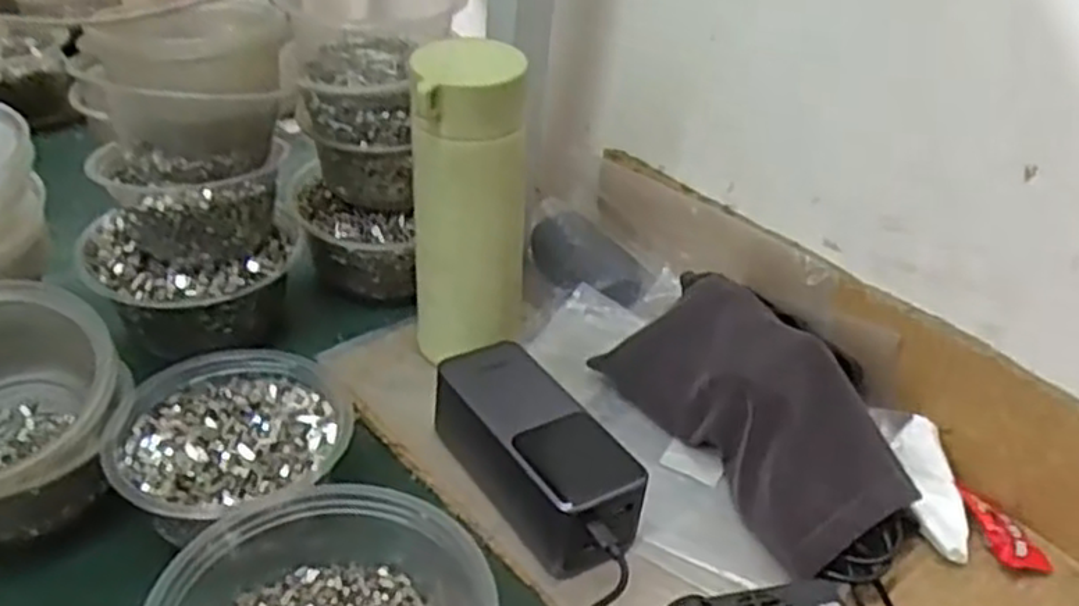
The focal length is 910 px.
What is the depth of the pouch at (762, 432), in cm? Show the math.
Endpoints: (662, 313), (895, 553)
Real size ≈ 18.8 cm
Apparent size = √((895 − 662)² + (553 − 313)²) = 334 px
Distance from the camera = focal length × real size ÷ apparent size = 910 × 18.8 ÷ 334 = 51.2 cm
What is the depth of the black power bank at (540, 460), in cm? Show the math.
Endpoints: (465, 352), (626, 550)
Real size ≈ 13.6 cm
Apparent size = √((626 − 465)² + (550 − 352)²) = 255 px
Distance from the camera = focal length × real size ÷ apparent size = 910 × 13.6 ÷ 255 = 48.5 cm
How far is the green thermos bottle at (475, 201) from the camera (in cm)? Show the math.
Endpoints: (467, 37), (467, 351)
Real size ≈ 18.5 cm
Apparent size = 351 − 37 = 314 px
Distance from the camera = focal length × real size ÷ apparent size = 910 × 18.5 ÷ 314 = 53.6 cm
